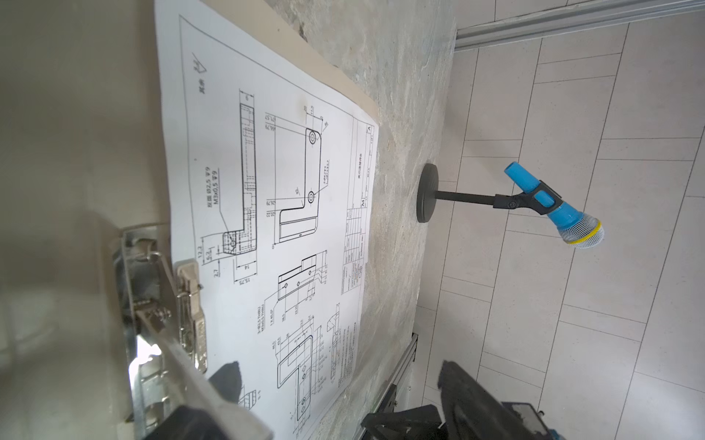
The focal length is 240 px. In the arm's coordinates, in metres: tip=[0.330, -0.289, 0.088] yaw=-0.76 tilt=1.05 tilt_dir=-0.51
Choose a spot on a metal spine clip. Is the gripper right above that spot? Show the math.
Metal spine clip: pixel (183, 305)
Where the gripper would land: (216, 316)
Offset right in the image: about -0.015 m
Offset up in the image: about 0.013 m
Image right, in the arm's axes = (cos(yaw), sin(yaw)) = (cos(-0.76), sin(-0.76)) = (0.725, -0.689)
Image up, in the arm's axes = (-sin(yaw), cos(yaw)) = (0.689, 0.725)
Move = offset right * image right + offset up * image up = -0.015 * (0.725, -0.689) + 0.013 * (0.689, 0.725) = (-0.002, 0.020) m
Goal = tip + move = (0.330, -0.289) + (-0.002, 0.020) = (0.328, -0.269) m
Length of the move = sqrt((-0.002)^2 + 0.020^2) = 0.02010 m
Lined up (within 0.02 m)? 0.02010 >= 0.02, so no
